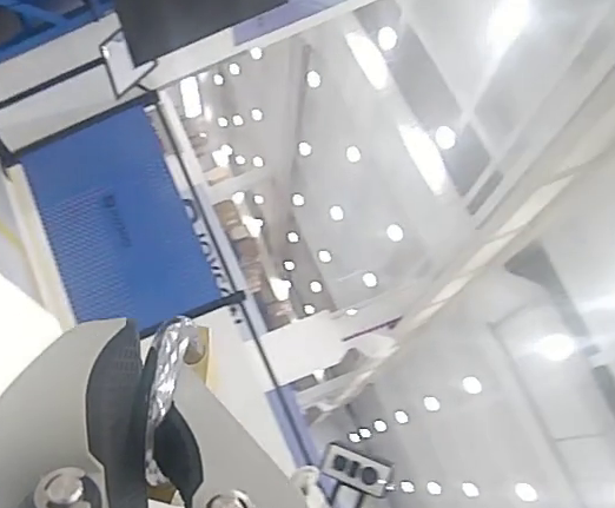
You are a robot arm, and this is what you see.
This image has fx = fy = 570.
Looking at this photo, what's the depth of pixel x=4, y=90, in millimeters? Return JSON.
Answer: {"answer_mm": 3064}
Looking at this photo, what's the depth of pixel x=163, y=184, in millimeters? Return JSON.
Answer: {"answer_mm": 3544}
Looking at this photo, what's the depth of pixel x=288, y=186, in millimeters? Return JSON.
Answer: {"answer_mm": 8133}
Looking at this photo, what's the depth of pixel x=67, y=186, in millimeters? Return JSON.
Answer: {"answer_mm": 3494}
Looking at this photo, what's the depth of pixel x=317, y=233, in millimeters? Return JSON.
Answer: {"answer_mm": 7966}
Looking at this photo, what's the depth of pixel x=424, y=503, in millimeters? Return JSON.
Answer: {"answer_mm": 7586}
